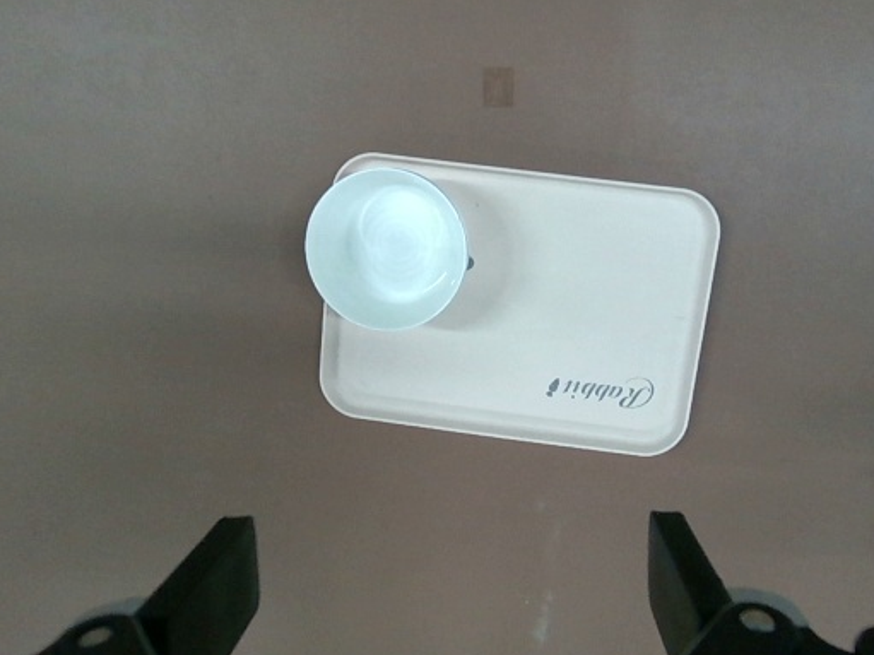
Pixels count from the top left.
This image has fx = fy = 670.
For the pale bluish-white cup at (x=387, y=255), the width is 11.8 cm.
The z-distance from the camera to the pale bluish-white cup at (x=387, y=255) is 52.6 cm.
